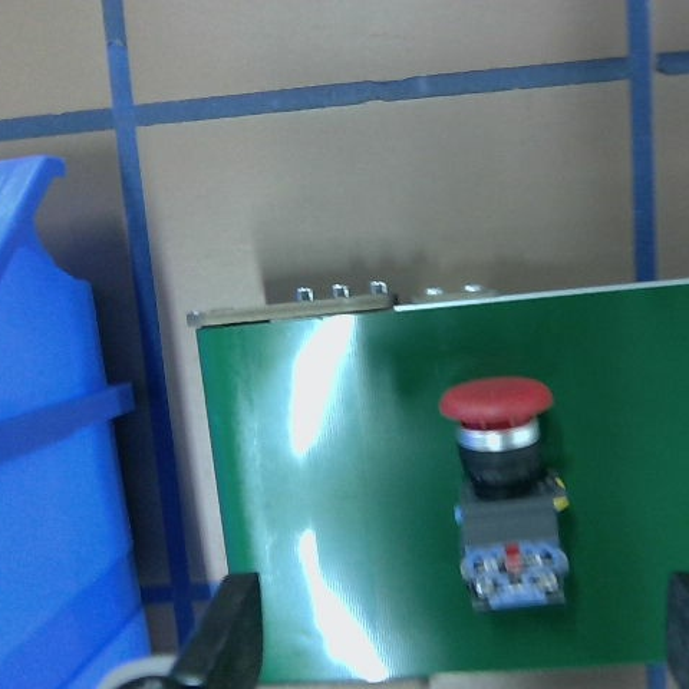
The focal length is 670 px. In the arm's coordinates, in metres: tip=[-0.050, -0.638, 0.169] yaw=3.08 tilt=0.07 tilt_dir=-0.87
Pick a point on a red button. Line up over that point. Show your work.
Red button: at (487, 402)
Where the gripper would land: (465, 482)
Gap right in the picture ≈ 0.008 m
Gap up in the picture ≈ 0.032 m
Picture right, in the arm's axes = (cos(yaw), sin(yaw)) = (cos(3.08), sin(3.08)) = (-0.998, 0.062)
Picture up, in the arm's axes = (-sin(yaw), cos(yaw)) = (-0.062, -0.998)
Move = gap right × picture right + gap up × picture up = 0.008 × (-0.998, 0.062) + 0.032 × (-0.062, -0.998) = (-0.010, -0.031) m
New position = tip + move = (-0.050, -0.638) + (-0.010, -0.031) = (-0.060, -0.669) m
Distance to move = √((-0.010)² + (-0.031)²) = 0.033 m
Already lined up (within 0.02 m)? 0.033 ≥ 0.02, so no
